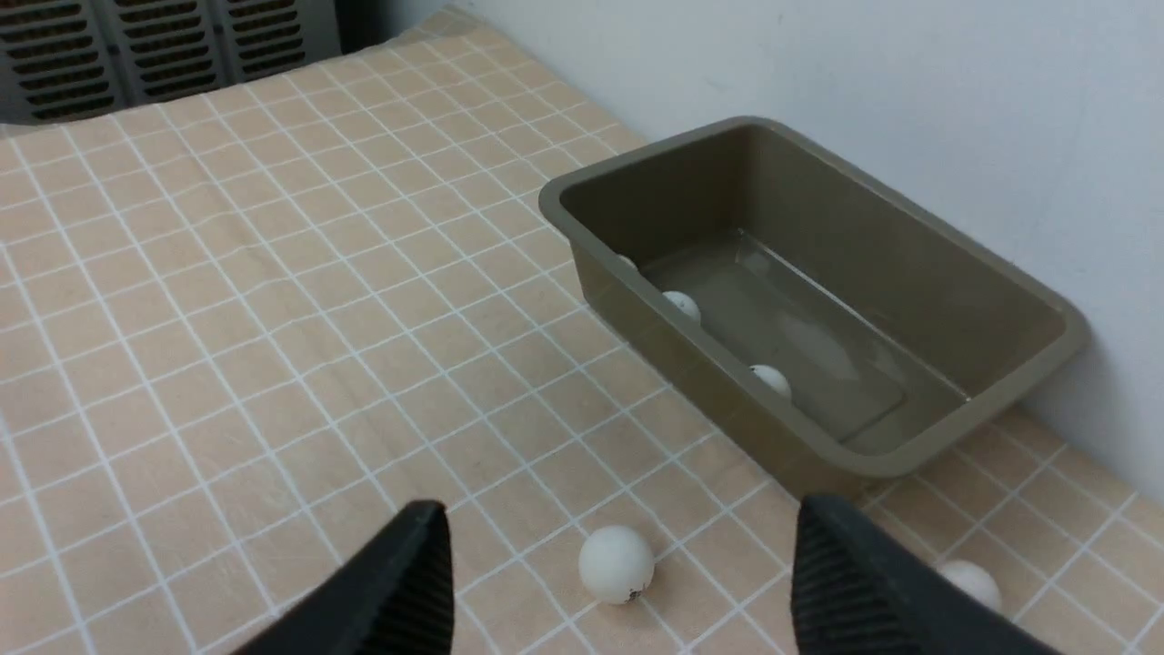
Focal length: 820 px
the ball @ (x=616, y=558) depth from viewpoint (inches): 16.6
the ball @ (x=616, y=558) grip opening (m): 0.039
